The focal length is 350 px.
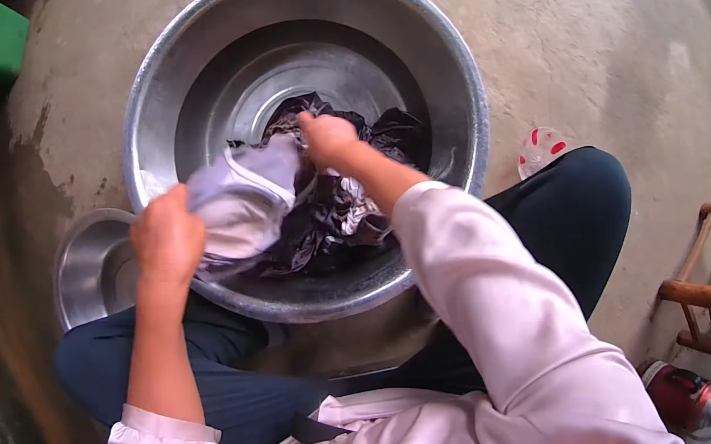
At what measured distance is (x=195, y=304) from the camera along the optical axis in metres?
0.52

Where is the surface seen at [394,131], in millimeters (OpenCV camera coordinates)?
(79, -176, 676)

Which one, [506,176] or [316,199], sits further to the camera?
[506,176]

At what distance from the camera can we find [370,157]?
1.495 feet

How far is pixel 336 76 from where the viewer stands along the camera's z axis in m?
0.70

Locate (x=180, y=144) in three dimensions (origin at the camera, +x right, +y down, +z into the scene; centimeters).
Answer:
(-36.9, -15.6, 66.5)

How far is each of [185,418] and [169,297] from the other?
13.4 centimetres

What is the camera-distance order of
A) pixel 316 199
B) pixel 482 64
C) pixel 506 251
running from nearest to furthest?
pixel 506 251
pixel 316 199
pixel 482 64

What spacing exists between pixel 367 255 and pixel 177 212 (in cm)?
38.7

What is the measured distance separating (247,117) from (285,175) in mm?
289

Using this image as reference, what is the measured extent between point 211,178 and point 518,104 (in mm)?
687

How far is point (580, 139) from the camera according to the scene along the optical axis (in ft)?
2.38

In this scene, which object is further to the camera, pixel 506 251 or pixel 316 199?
pixel 316 199

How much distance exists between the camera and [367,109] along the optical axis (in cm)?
70.9

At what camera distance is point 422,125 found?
26.94 inches

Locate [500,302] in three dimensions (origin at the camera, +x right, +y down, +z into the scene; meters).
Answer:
(0.114, 0.066, 0.256)

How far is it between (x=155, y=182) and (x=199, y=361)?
0.36 m

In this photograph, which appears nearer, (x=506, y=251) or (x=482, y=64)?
(x=506, y=251)

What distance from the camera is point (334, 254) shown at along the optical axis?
646mm

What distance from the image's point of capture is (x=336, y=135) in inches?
20.23

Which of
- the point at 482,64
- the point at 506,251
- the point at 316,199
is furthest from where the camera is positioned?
the point at 482,64

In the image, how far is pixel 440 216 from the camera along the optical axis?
337mm

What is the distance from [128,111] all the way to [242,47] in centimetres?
28.6
